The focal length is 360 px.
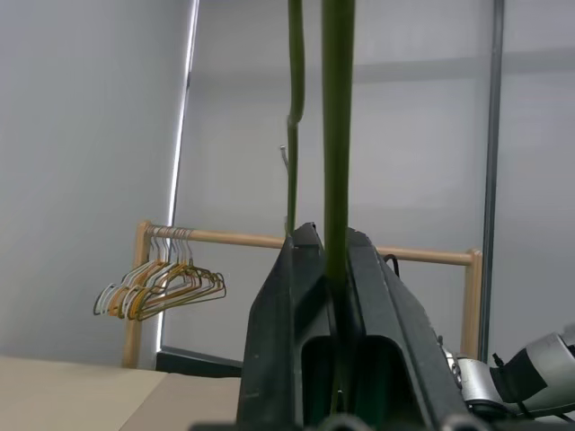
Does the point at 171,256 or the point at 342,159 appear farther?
the point at 171,256

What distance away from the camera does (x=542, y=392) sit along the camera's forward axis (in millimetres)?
344

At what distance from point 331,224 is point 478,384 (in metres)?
0.385

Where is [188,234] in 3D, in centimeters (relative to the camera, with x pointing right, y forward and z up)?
(-22.9, 81.6, -3.5)

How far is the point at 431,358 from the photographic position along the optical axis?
0.203 feet

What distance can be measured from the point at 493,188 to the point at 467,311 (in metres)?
0.643

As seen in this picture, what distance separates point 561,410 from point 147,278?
2.314 feet

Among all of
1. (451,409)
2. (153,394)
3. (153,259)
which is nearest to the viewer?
(451,409)

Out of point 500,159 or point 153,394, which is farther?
point 500,159

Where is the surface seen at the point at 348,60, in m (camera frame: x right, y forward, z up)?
(0.010, 0.058, 0.027)

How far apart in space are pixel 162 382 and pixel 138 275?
22.8cm

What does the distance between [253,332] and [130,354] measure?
0.855 metres

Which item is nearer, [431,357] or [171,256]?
[431,357]

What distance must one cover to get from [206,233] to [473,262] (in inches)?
23.55

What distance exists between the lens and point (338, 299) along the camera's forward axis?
69 mm

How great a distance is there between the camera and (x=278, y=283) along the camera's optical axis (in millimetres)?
69

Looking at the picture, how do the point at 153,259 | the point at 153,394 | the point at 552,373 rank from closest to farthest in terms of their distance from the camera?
the point at 552,373 < the point at 153,394 < the point at 153,259

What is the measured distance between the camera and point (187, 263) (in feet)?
2.783

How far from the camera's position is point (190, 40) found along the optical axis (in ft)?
4.916

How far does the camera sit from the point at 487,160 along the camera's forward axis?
48.58 inches

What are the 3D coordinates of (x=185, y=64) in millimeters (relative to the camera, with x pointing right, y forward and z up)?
(-428, 1469, 654)

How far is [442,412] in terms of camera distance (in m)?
0.056

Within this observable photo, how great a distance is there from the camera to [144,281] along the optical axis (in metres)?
0.753
